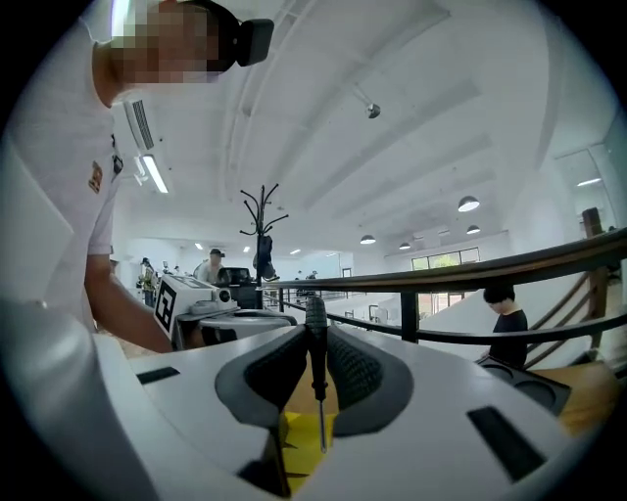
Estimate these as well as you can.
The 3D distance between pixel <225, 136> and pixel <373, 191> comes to 4.70 meters.
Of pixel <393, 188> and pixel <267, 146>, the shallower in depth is pixel <267, 146>.
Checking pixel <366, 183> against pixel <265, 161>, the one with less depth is pixel <265, 161>.
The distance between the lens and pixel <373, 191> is 4.85 meters.
